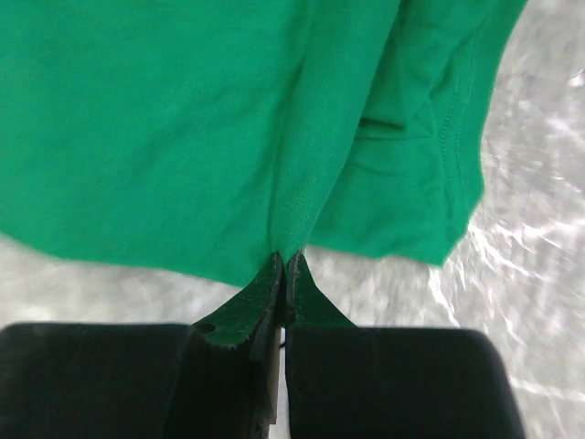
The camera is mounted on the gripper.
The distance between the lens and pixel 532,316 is 243 mm.
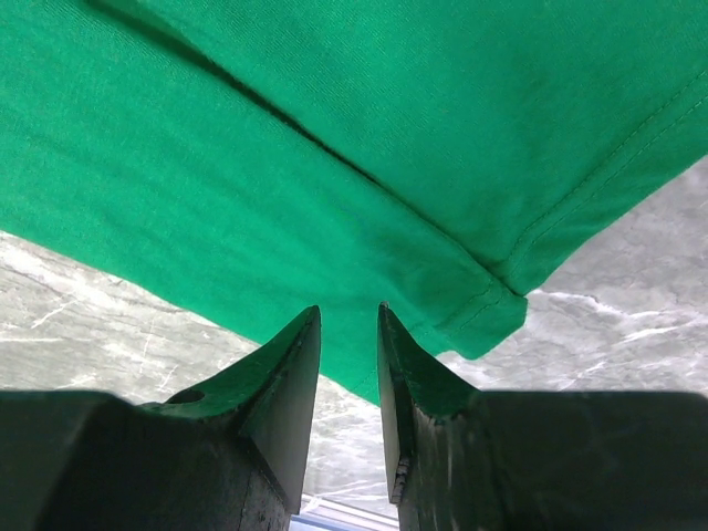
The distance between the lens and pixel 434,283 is 178 mm.
